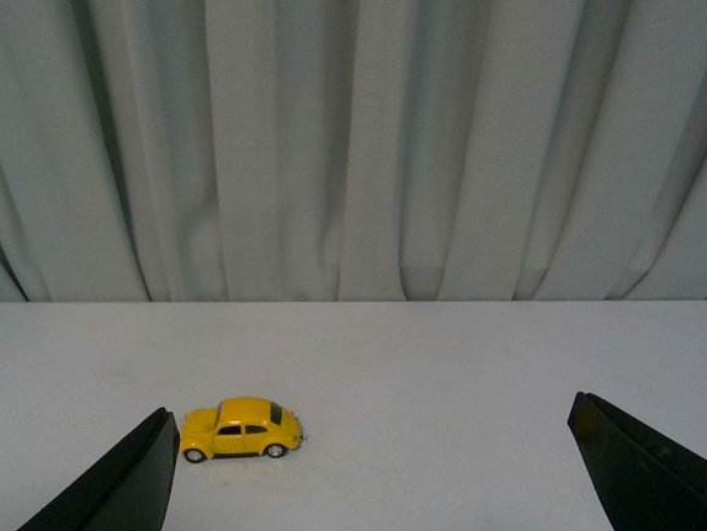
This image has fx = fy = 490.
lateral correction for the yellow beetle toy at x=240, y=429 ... Left
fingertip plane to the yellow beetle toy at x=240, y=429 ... 0.211 m
